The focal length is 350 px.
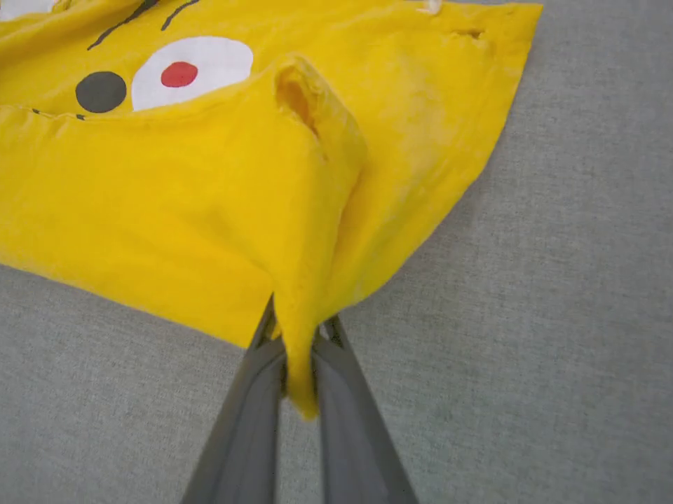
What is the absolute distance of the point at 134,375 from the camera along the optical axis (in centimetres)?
17.1

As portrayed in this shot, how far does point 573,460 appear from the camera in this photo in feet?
0.49

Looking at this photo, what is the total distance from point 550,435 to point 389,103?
0.541ft

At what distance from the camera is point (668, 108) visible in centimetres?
19.1

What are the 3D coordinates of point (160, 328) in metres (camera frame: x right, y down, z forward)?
(-0.092, 0.041, 0.174)

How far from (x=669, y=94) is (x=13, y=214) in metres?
0.37

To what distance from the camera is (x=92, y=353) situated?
0.17 meters

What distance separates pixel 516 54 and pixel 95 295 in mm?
266

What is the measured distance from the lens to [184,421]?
0.541 ft

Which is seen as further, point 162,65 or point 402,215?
point 162,65

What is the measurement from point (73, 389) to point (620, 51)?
0.36 m

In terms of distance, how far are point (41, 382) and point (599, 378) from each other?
278 millimetres

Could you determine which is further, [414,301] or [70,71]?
[70,71]

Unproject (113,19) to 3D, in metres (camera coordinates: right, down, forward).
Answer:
(-0.158, -0.167, 0.227)

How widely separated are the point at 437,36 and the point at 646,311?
0.17 metres

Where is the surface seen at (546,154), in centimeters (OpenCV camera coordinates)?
(10.6, -5.0, 18.5)

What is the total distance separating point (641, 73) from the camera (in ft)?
0.66

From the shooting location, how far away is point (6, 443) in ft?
0.56

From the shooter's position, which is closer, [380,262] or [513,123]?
[380,262]

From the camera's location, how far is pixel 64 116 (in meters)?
0.19

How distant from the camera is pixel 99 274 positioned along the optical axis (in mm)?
170
